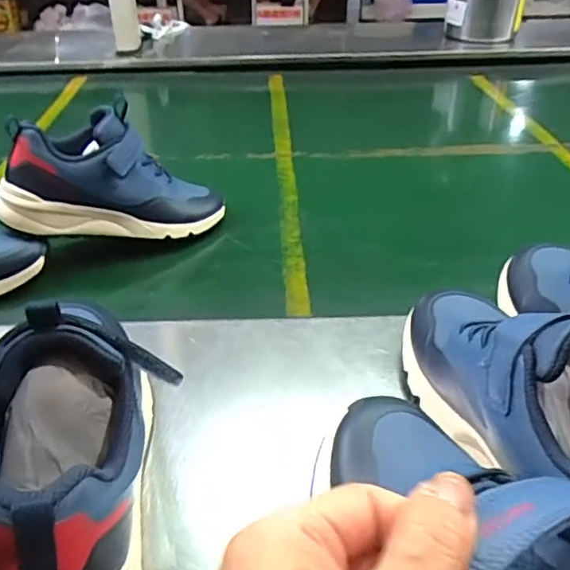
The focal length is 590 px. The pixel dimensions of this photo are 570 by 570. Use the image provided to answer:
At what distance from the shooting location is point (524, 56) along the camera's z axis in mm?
1110

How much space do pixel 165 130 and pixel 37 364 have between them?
1.026 meters

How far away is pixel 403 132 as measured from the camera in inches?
48.16

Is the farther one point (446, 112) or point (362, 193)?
point (446, 112)

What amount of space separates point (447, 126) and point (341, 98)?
22.5 cm

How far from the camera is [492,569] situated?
0.154 metres

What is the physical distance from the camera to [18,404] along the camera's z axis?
0.825 feet

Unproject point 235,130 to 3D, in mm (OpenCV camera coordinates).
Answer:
(-102, -316, 1210)

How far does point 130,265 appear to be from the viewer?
0.534 meters

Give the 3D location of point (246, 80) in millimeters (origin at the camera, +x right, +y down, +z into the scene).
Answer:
(-71, -375, 1089)

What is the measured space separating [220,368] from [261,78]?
0.810 meters

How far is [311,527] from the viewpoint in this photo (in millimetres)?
155

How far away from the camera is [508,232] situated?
773 mm

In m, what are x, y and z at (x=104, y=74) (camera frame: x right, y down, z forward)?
(-0.325, -0.380, 1.059)

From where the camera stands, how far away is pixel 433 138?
4.061 ft

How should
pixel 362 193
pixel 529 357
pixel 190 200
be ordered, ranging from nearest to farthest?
pixel 529 357, pixel 190 200, pixel 362 193

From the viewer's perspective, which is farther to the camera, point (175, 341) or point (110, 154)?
point (110, 154)

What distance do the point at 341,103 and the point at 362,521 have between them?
3.621ft

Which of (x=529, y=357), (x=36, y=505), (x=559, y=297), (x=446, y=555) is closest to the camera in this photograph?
(x=446, y=555)

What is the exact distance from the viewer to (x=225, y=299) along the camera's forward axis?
504mm

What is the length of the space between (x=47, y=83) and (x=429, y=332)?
0.951m

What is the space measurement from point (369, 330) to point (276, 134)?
45.9 cm

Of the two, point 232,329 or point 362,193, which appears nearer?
point 232,329
